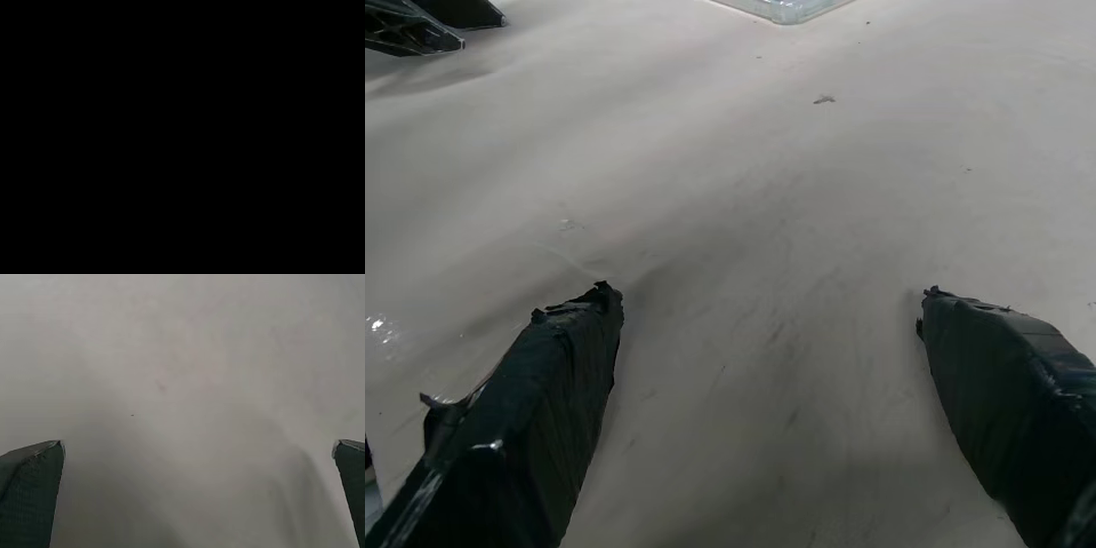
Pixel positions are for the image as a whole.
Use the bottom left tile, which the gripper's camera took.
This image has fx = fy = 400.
the point at (340,499) depth from viewpoint: 11.1 cm
lens-to-point at (260,524) distance: 10.2 cm
the point at (5,382) z-depth: 11.8 cm
depth at the point at (121,453): 10.8 cm
camera depth of the point at (301,307): 15.9 cm
